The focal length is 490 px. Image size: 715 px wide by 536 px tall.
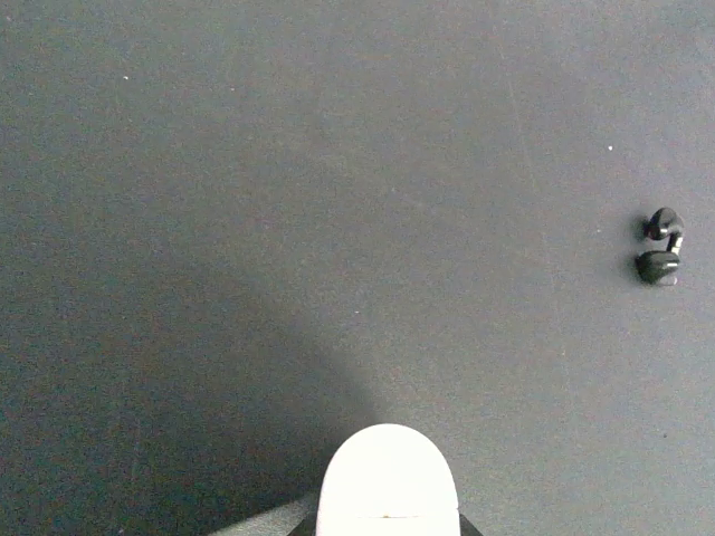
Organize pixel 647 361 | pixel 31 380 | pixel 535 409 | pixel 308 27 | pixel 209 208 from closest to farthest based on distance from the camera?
pixel 31 380 → pixel 209 208 → pixel 308 27 → pixel 535 409 → pixel 647 361

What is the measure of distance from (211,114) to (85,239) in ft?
0.14

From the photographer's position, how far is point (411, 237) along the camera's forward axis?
5.83 inches

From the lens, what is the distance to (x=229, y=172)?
12.1 cm

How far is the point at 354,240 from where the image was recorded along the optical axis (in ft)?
0.45

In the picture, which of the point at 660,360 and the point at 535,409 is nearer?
the point at 535,409

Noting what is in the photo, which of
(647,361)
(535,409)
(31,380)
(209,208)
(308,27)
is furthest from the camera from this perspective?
(647,361)

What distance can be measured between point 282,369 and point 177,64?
7.7 centimetres

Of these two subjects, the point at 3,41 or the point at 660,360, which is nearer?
the point at 3,41

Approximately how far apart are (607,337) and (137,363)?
0.18 metres

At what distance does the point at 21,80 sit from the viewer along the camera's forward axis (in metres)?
0.10

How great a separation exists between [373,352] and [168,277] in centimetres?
5.7

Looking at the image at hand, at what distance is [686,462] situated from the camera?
0.722 ft

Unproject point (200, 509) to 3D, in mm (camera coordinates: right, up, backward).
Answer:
(-34, -52, -106)

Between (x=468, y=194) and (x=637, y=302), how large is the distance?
112mm

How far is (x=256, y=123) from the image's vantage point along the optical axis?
0.13m

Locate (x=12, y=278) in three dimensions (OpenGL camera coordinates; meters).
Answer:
(-0.065, -0.002, -0.095)

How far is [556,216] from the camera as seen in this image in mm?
190

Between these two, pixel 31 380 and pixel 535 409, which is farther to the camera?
pixel 535 409

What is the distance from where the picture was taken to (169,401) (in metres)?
0.11

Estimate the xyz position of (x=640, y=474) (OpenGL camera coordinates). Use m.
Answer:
(0.121, -0.088, -0.198)

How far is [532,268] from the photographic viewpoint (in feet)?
0.58

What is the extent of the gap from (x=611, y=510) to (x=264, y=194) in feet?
0.59
